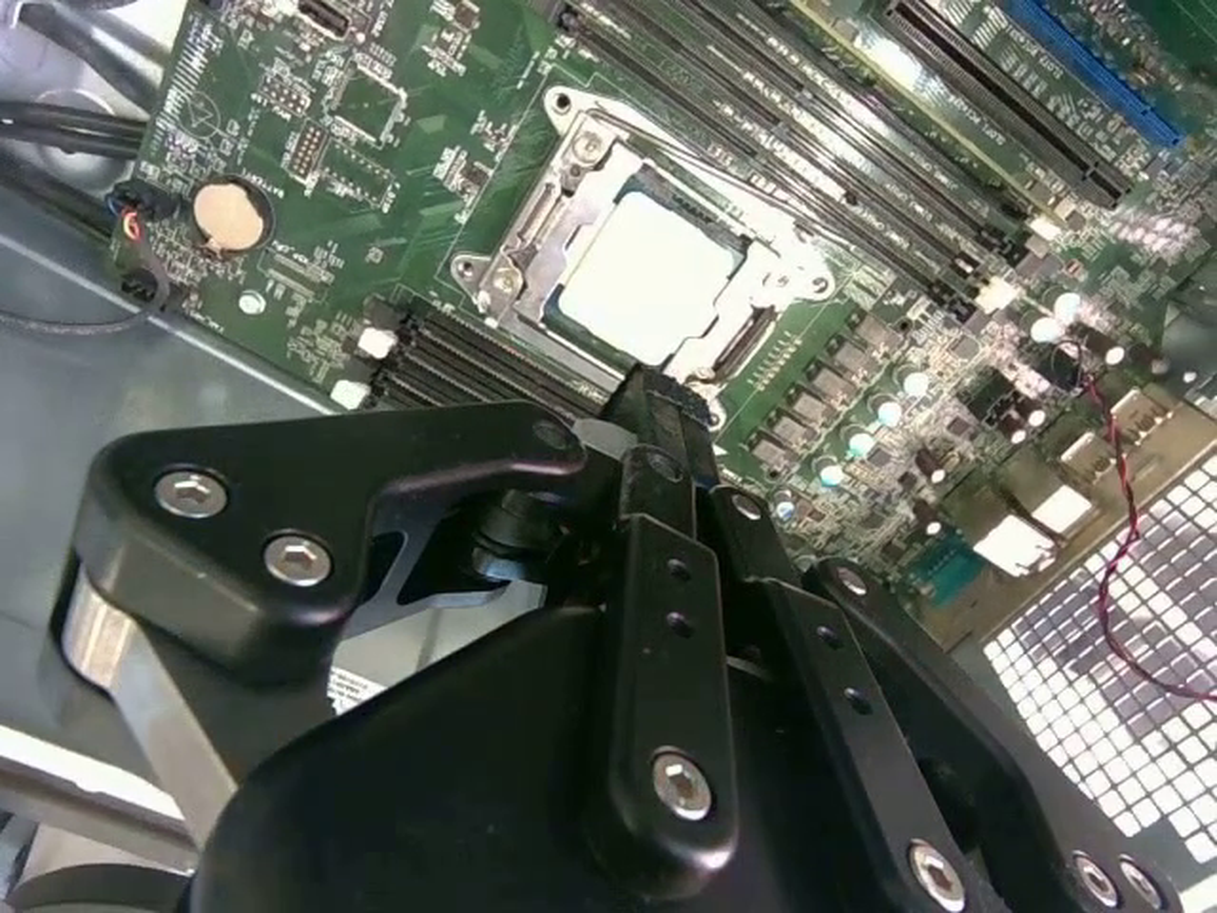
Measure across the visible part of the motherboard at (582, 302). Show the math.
Real span ≈ 32.1 cm
Endpoints: (179, 302), (1178, 302)
Span in the image = 1178 − 179 = 999 px
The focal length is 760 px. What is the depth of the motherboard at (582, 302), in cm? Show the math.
Depth = focal length × real span / span in the image = 760 × 32.1 / 999 = 24.4 cm
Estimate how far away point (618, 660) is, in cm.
7.7
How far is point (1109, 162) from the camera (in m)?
0.211
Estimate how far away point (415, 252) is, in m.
0.232
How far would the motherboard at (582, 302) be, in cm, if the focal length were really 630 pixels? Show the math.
Depth = focal length × real span / span in the image = 630 × 32.1 / 999 = 20.2 cm
